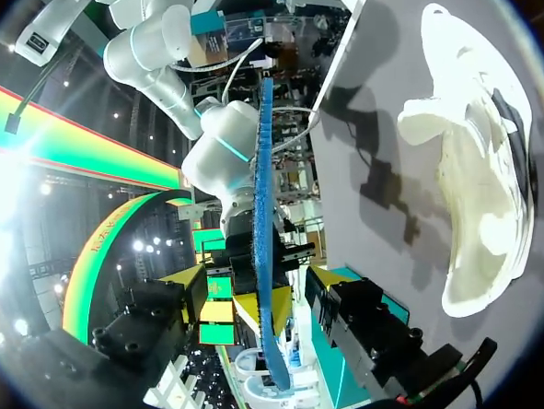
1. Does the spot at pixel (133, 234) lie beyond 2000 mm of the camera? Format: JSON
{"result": true}
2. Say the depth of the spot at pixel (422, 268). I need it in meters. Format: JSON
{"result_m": 0.246}
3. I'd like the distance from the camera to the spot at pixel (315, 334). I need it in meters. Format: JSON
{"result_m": 0.614}
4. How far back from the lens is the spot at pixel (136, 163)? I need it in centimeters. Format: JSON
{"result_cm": 415.8}
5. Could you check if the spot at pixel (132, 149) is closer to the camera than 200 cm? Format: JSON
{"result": false}
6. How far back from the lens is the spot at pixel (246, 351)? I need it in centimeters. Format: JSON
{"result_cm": 502.2}
